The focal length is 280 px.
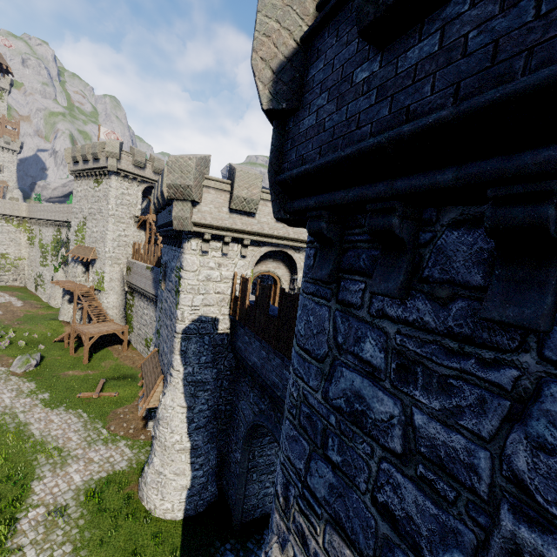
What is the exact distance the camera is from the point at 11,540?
1178 cm

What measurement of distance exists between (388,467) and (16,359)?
35.7 metres

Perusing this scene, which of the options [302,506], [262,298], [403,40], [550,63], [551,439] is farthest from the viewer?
[262,298]

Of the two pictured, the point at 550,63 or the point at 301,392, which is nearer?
the point at 550,63

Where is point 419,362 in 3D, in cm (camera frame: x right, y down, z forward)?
(123, 74, 244)

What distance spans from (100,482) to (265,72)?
20197 mm

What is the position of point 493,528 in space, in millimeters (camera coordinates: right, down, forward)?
(1424, 1661, 1849)

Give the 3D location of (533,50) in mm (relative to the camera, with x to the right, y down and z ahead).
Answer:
(1354, -1211, 1477)

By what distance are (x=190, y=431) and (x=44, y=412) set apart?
46.7 ft

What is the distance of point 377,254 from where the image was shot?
2.93 meters

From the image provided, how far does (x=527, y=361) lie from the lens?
179cm

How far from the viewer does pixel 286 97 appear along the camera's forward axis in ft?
11.8

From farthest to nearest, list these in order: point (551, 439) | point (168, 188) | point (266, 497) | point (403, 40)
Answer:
point (266, 497) > point (168, 188) > point (403, 40) > point (551, 439)

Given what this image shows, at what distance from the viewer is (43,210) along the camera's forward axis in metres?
47.9

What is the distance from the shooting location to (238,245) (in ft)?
46.8

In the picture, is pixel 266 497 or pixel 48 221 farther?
pixel 48 221

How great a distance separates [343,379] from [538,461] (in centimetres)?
175

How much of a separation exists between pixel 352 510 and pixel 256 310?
8875 millimetres

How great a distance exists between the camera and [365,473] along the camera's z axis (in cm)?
287

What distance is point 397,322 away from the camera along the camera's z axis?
8.73 feet

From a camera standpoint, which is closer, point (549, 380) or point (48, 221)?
point (549, 380)

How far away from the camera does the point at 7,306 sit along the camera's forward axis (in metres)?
41.6

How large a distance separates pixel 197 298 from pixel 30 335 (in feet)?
102
